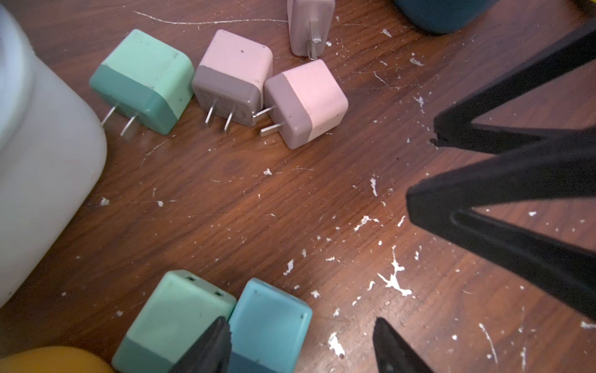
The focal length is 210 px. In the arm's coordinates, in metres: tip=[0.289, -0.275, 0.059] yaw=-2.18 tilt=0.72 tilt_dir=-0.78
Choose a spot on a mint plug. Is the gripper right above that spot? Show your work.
Mint plug: at (145, 81)
Going straight down, the gripper lands at: (293, 312)
Offset right in the image ~ -0.090 m
Offset up in the image ~ 0.122 m
Image right, in the arm's axes = (cos(yaw), sin(yaw)) = (cos(-2.18), sin(-2.18)) = (-0.572, -0.820)
Image up, in the arm's axes = (-sin(yaw), cos(yaw)) = (0.820, -0.572)
Move = offset right * image right + offset up * image up = -0.090 * (-0.572, -0.820) + 0.122 * (0.820, -0.572) = (0.152, 0.004) m
Target = tip + move = (0.289, -0.275) + (0.152, 0.004) = (0.441, -0.271) m
Distance to move = sqrt(0.152**2 + 0.004**2) = 0.152 m
Lined up (within 0.02 m)? 0.152 >= 0.02, so no
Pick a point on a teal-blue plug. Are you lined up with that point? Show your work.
Teal-blue plug: at (267, 322)
Going straight down, the gripper lands at: (293, 312)
Offset right in the image ~ -0.014 m
Offset up in the image ~ -0.003 m
Image right, in the arm's axes = (cos(yaw), sin(yaw)) = (cos(-2.18), sin(-2.18)) = (-0.572, -0.820)
Image up, in the arm's axes = (-sin(yaw), cos(yaw)) = (0.820, -0.572)
Move = offset right * image right + offset up * image up = -0.014 * (-0.572, -0.820) + (-0.003) * (0.820, -0.572) = (0.006, 0.013) m
Target = tip + move = (0.289, -0.275) + (0.006, 0.013) = (0.295, -0.262) m
Distance to move = sqrt(0.006**2 + 0.013**2) = 0.014 m
Lined up (within 0.02 m)? 0.014 < 0.02, so yes
